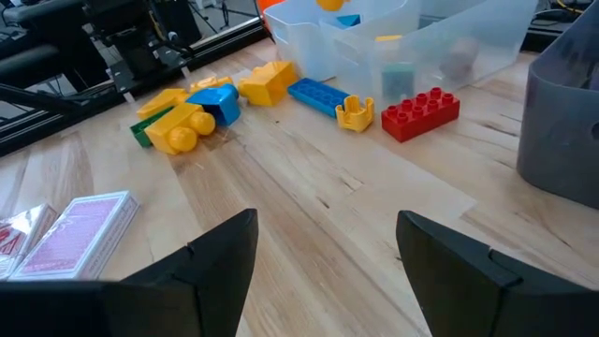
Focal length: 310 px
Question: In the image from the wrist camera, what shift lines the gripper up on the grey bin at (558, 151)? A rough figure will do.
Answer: Move 6 inches right and 0 inches up.

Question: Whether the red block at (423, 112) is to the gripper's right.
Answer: yes

